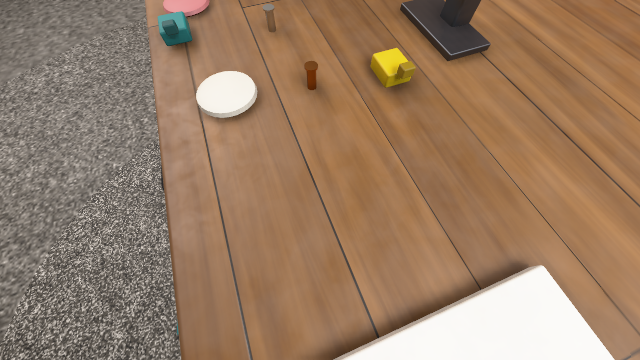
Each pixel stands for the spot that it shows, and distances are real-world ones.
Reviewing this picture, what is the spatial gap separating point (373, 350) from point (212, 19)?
63.7 centimetres

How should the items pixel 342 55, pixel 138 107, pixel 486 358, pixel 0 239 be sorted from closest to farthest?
1. pixel 486 358
2. pixel 342 55
3. pixel 0 239
4. pixel 138 107

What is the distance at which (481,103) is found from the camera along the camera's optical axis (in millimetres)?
406

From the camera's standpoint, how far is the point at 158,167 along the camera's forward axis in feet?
4.37

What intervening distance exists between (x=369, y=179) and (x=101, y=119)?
1.84 m

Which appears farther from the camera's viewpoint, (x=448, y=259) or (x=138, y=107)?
(x=138, y=107)

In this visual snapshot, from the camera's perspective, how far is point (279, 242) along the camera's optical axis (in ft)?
0.99

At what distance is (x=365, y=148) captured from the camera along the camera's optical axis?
36.6cm

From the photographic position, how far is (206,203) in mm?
327

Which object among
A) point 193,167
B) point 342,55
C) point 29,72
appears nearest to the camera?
point 193,167

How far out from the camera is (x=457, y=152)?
362 mm

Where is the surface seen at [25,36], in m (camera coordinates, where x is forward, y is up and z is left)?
(1.852, 1.087, 2.231)

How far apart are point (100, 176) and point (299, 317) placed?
1562mm

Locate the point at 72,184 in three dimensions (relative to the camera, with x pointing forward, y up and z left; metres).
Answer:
(1.287, -0.024, 1.302)

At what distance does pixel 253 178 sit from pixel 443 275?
0.27 metres

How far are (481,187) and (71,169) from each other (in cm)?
185.9

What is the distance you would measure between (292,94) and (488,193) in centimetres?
33.2

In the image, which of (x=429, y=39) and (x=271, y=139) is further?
(x=429, y=39)

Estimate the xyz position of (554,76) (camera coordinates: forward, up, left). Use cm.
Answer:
(43.4, 18.4, -41.7)

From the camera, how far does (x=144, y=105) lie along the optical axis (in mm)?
1535

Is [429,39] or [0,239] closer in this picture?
[429,39]

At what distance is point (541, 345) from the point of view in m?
0.24

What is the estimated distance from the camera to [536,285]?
26.2cm
